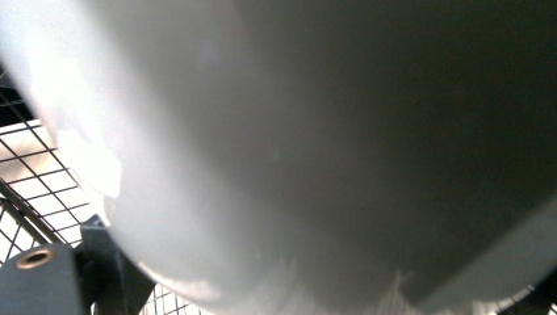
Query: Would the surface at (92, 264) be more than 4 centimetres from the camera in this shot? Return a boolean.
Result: True
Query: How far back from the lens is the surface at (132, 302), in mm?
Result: 75 millimetres.
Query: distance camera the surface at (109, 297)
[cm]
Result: 7.4 centimetres.
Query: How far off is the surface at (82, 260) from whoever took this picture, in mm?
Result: 71 millimetres.
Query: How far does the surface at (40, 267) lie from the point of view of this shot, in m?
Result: 0.063 metres.
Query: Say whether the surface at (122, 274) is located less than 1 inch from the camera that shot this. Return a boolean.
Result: False
